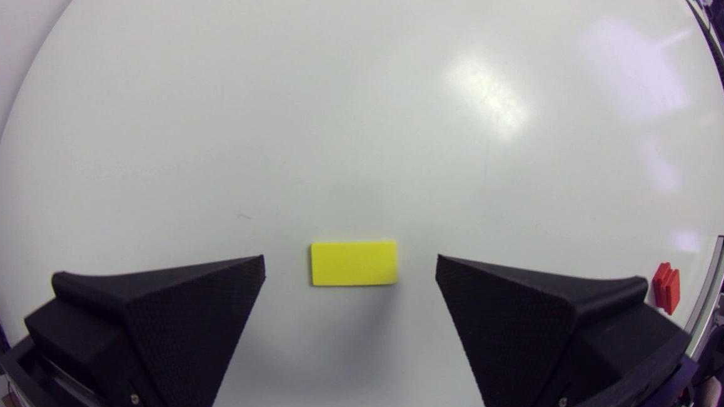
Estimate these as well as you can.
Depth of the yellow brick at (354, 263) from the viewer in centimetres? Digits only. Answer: 13.8
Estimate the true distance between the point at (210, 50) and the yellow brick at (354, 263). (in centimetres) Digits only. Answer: 15.2
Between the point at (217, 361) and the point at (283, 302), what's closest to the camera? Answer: point at (217, 361)
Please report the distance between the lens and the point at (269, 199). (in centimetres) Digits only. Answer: 14.0
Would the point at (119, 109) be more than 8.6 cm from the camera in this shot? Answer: Yes.
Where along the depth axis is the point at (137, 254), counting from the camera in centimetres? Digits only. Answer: 14.1
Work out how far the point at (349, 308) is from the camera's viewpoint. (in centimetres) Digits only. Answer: 14.1
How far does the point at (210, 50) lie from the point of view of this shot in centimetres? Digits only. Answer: 13.9
